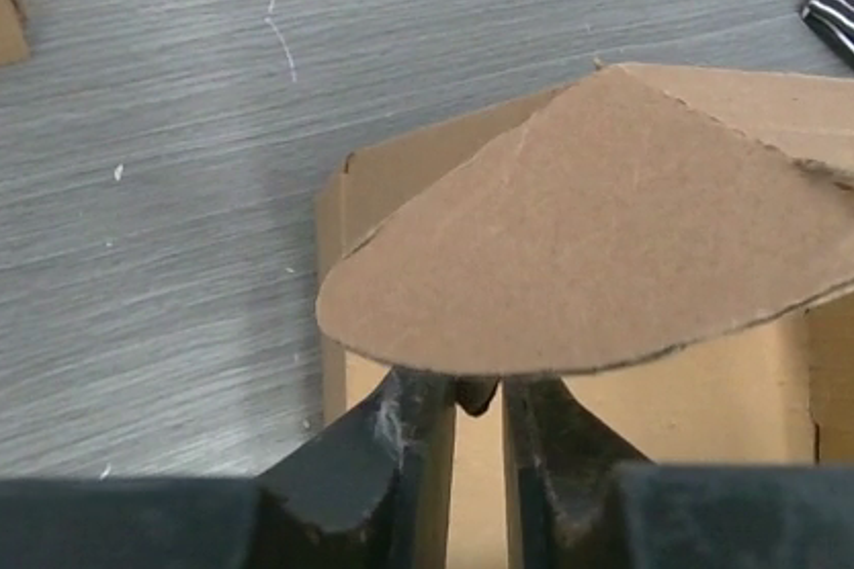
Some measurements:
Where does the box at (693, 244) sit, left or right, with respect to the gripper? right
